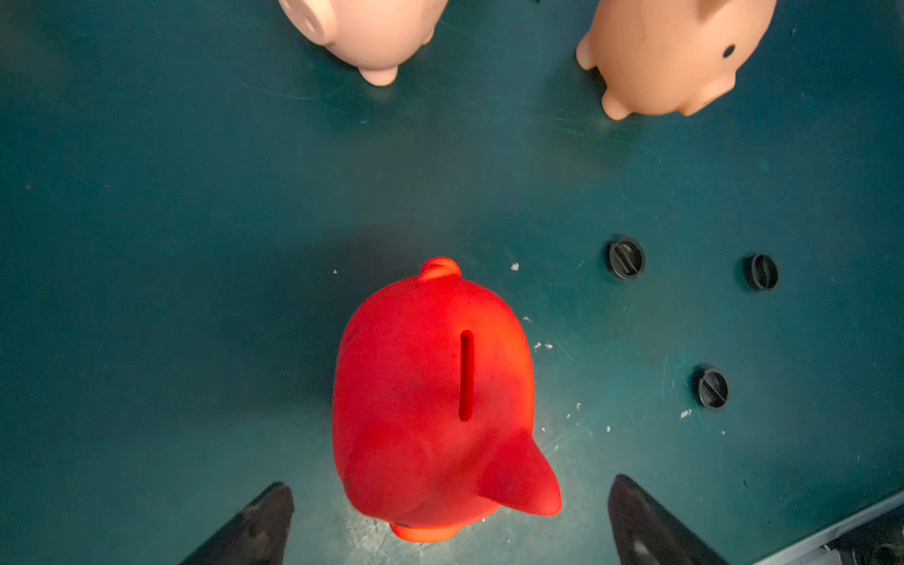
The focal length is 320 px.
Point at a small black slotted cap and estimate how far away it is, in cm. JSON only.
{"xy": [626, 260], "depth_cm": 26.1}
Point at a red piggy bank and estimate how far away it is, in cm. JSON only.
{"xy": [438, 454], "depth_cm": 11.4}
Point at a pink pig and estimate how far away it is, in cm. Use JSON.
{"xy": [666, 50], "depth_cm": 21.3}
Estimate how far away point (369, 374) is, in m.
0.123
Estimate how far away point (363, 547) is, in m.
0.195
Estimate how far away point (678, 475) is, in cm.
25.4
